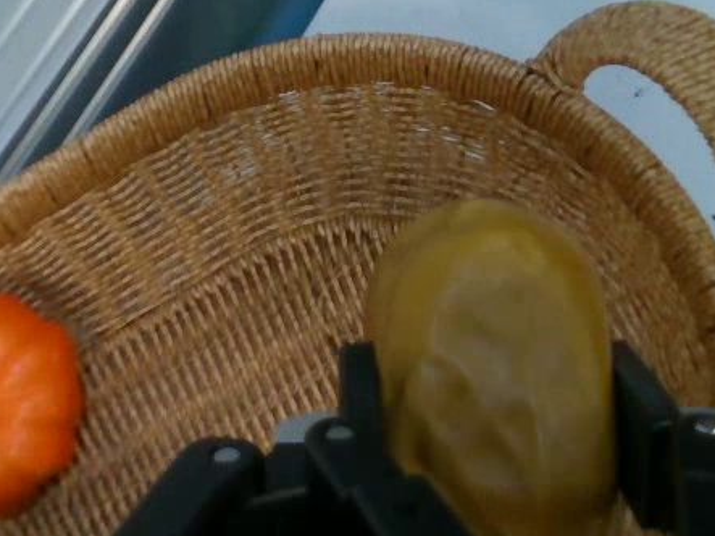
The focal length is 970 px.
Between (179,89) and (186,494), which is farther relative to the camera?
(179,89)

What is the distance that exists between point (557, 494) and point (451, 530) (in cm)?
5.9

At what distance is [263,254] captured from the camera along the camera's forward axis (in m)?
0.410

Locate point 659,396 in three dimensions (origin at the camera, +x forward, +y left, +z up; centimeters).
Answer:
(16.4, -4.9, -2.1)

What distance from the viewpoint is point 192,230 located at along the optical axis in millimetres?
409

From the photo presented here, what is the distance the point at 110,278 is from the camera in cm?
40.9

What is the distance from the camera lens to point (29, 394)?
35.6cm

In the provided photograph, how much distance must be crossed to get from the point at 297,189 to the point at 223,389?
0.088 meters

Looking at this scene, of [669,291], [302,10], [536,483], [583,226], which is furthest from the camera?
[302,10]

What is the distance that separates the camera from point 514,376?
0.166 metres

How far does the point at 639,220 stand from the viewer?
1.100ft

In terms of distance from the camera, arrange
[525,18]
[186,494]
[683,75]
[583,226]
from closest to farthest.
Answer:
1. [186,494]
2. [683,75]
3. [583,226]
4. [525,18]

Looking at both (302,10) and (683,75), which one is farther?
(302,10)

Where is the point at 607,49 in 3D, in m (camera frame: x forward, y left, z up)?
(0.310, -0.078, 0.069)

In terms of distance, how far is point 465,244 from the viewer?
0.176m

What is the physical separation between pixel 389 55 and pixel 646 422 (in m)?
0.235

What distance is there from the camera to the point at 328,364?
387mm

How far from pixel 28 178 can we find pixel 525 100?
0.617 ft

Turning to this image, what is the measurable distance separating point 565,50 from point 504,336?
186 millimetres

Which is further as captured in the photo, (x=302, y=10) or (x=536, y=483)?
(x=302, y=10)

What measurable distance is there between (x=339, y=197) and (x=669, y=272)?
0.139m

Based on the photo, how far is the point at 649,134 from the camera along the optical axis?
429 mm

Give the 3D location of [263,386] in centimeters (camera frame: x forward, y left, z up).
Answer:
(39.1, 3.7, -4.8)
